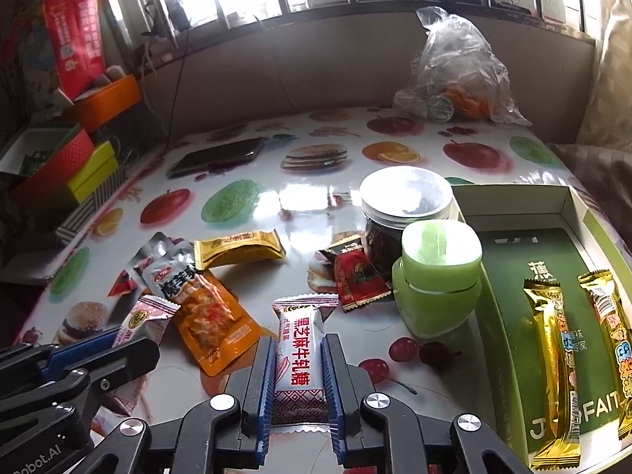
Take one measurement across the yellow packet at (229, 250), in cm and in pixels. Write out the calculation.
Real size ≈ 7.9 cm
Opposite edges: (194, 255), (281, 243)
Size in pixels = √((281 - 194)² + (255 - 243)²) = 88 px
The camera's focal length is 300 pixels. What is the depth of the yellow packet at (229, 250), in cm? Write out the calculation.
Depth = focal length × real size / size in pixels = 300 × 7.9 / 88 = 26.9 cm
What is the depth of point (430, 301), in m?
0.157
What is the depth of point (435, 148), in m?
0.358
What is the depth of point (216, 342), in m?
0.214
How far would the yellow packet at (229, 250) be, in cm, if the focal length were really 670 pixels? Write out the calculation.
Depth = focal length × real size / size in pixels = 670 × 7.9 / 88 = 60.1 cm
